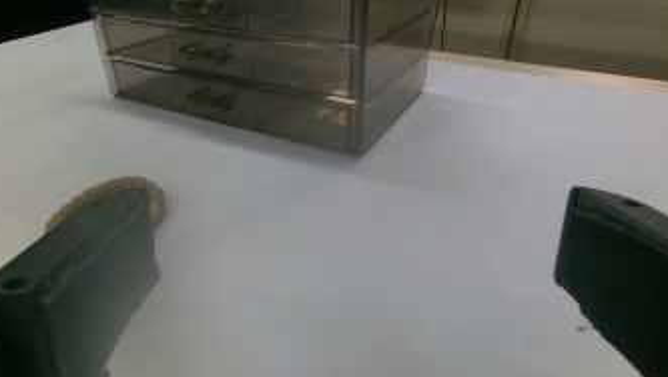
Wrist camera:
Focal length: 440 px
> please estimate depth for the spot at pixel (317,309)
17.4 cm
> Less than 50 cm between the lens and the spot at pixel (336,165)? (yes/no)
yes
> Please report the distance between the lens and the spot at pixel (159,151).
28.1 cm
